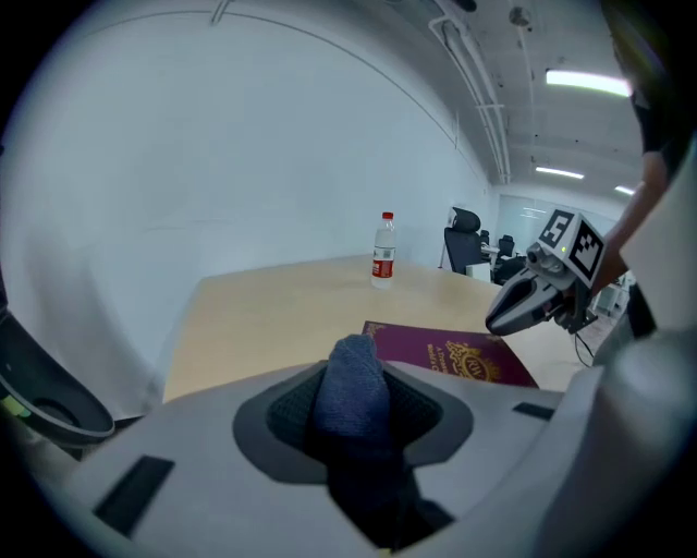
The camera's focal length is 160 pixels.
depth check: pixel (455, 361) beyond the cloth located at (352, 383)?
Yep
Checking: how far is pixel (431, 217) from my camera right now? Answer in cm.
I'd estimate 157.4 cm.
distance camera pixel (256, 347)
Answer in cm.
Somewhere near 25.3 cm.
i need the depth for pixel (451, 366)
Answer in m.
Close to 0.158 m.
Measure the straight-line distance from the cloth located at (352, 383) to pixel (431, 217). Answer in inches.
They're about 73.8 in apart.
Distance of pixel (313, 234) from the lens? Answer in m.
Around 0.855 m.
